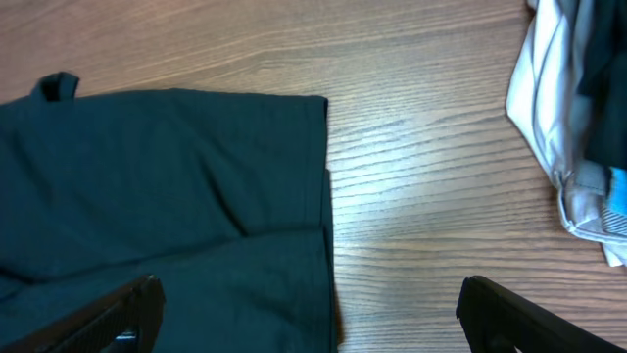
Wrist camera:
How far in front of the end effector tip, along its axis, is the dark fabric at pixel column 603, row 79? Tell me briefly.
5.9 in.
how far to strafe and how far to raise or lower to aim at the dark fabric at pixel column 603, row 79
Answer in a sentence.
7.7 in right and 1.6 in up should do it.
Question for the scene: gripper goes 7 in ahead in its facing direction — is the black cloth at pixel column 164, row 182 still beyond it? Yes or no?
Yes.
Do we move right or left to line up with the black cloth at pixel column 164, row 182? Tell me briefly.
Left!
